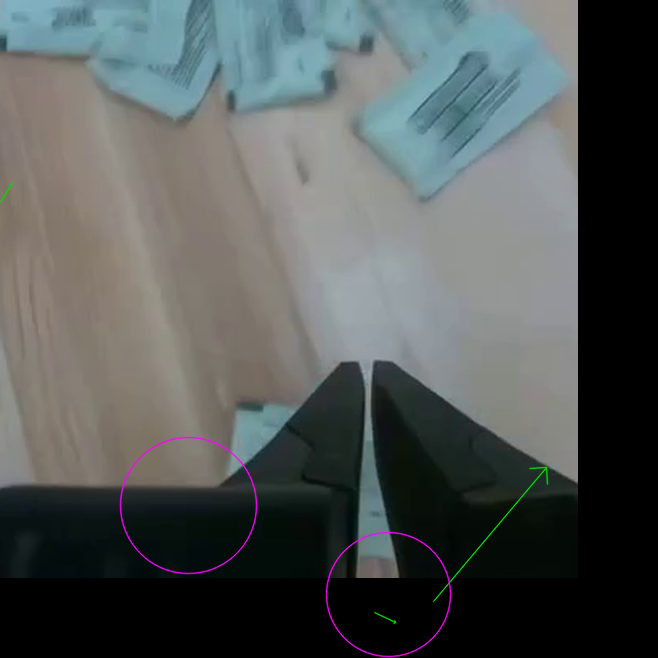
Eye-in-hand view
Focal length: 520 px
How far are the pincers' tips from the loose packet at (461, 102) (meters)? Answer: 0.102
